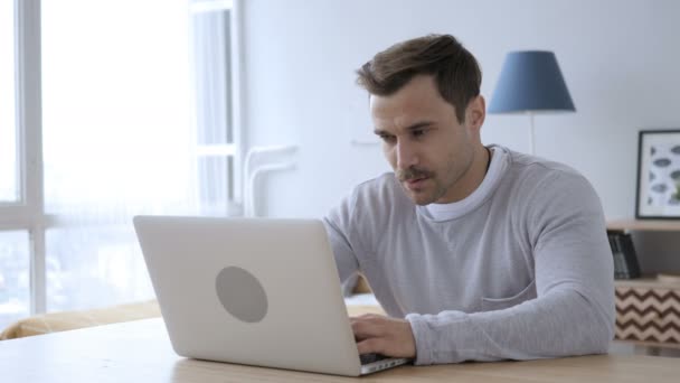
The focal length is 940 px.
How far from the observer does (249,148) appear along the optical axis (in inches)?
189

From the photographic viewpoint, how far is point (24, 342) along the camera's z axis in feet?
5.65

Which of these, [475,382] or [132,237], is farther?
[132,237]

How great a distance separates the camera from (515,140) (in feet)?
13.0

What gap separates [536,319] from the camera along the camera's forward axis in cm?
140

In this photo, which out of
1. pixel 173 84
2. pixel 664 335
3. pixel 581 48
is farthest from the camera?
pixel 173 84

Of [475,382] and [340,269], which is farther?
[340,269]

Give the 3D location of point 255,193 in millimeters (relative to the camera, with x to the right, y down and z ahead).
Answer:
(-430, 9, 4762)

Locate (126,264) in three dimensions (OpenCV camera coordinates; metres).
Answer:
(-0.97, 0.33, 4.25)

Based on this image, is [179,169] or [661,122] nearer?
[661,122]

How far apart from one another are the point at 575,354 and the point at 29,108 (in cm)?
294

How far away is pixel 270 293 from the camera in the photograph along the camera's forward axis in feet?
4.41

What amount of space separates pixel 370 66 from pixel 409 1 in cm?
265

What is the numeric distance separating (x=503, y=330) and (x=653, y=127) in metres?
2.48

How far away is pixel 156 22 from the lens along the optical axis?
437 centimetres

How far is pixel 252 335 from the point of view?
140 centimetres

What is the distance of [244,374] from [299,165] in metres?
3.27

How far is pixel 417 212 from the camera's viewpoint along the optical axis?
1827 millimetres

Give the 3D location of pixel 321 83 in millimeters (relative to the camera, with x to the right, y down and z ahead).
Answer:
(-89, -522, 4523)

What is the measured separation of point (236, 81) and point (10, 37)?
4.17 ft

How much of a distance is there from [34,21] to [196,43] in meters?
0.95

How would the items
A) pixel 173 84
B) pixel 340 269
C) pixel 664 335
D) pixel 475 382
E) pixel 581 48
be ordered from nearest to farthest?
pixel 475 382, pixel 340 269, pixel 664 335, pixel 581 48, pixel 173 84

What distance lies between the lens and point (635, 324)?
3271 millimetres
